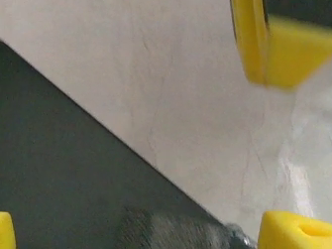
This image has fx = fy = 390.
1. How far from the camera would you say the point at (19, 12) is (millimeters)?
approximately 367 millimeters
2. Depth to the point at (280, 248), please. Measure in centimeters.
approximately 8.7 centimeters
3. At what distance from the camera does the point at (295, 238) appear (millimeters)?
approximately 80 millimeters
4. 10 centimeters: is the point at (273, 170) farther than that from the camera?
yep
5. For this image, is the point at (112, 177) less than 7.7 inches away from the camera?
yep
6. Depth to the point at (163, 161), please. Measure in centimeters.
approximately 31.9 centimeters
